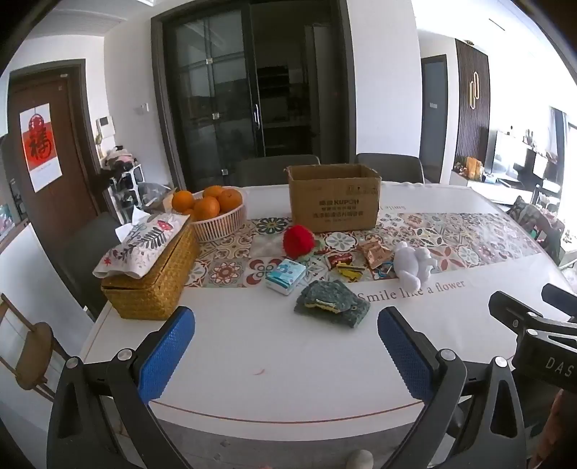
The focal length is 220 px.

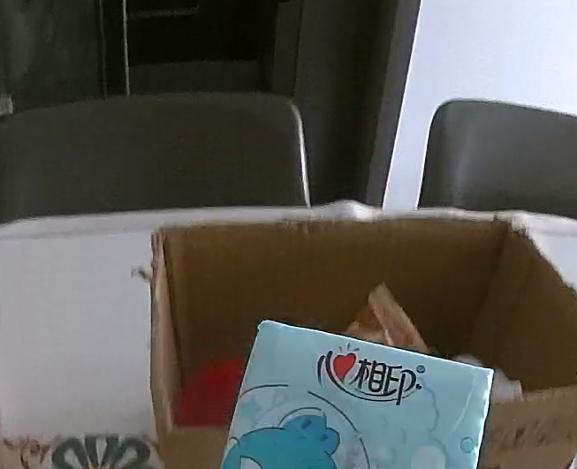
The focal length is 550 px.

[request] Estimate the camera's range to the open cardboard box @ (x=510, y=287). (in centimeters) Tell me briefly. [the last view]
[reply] About 34.7 cm.
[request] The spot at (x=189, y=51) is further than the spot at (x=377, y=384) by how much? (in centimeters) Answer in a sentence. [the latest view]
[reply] The spot at (x=189, y=51) is 298.7 cm farther back.
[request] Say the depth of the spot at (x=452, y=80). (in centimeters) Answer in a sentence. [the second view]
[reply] That's 140.7 cm.
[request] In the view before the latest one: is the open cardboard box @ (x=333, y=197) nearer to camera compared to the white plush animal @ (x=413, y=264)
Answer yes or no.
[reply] No.
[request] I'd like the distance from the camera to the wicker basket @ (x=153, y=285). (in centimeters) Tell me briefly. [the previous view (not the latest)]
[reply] Approximately 34.2 cm.
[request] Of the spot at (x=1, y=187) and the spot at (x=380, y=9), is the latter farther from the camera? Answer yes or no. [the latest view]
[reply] Yes.
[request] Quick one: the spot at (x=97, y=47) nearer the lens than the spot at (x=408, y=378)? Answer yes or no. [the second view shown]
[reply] No.
